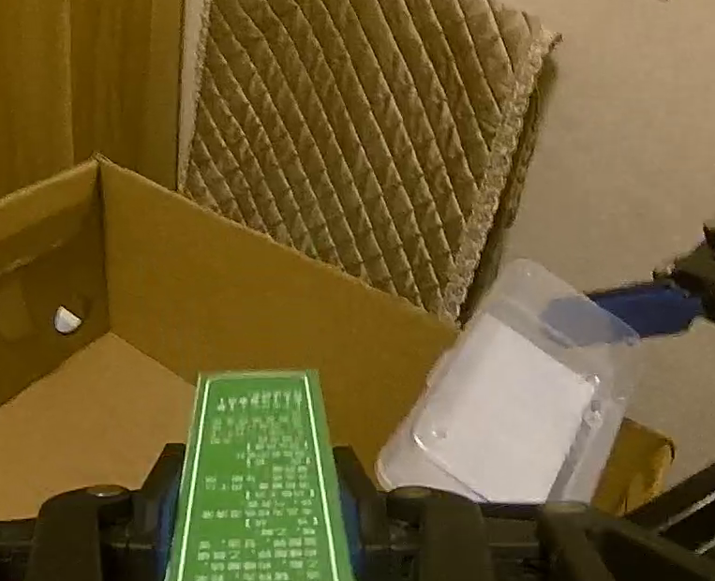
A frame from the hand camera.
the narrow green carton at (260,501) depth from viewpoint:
4.3 inches.
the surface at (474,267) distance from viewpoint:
29.0 inches.
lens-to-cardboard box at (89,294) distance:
16.4 inches.
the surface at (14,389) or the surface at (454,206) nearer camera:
The surface at (14,389).
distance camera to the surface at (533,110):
27.5 inches.
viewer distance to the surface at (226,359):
15.4 inches.
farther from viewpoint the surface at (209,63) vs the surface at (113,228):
The surface at (209,63).
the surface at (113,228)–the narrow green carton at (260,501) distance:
12.7 inches.
